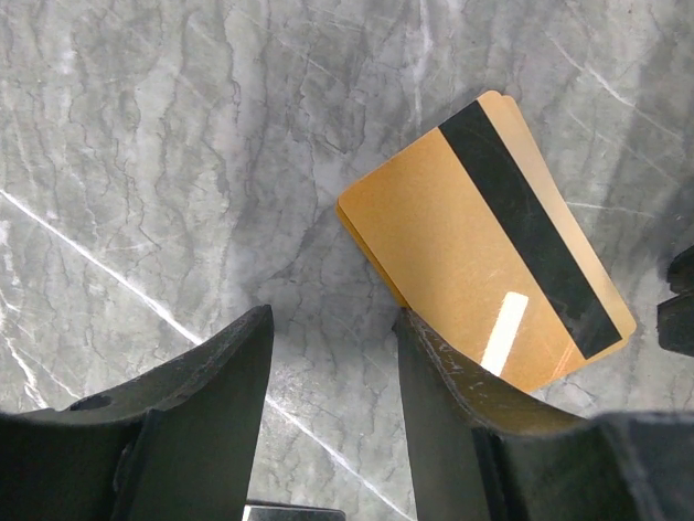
Depth estimate for the point at x=23, y=119, please. Report lengths in m.
around 0.143 m
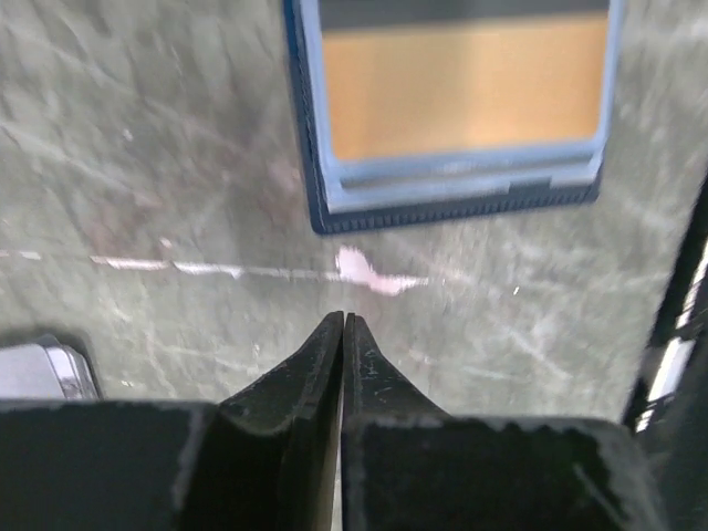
Depth estimate for the point at x=422, y=289, please. Report lengths in m.
around 0.180 m
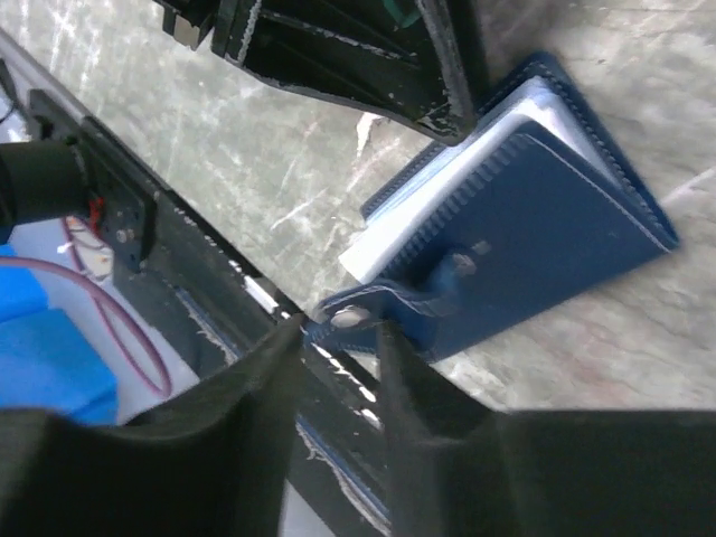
Depth estimate for the point at x=350, y=176, please. Report lengths in m.
around 0.235 m
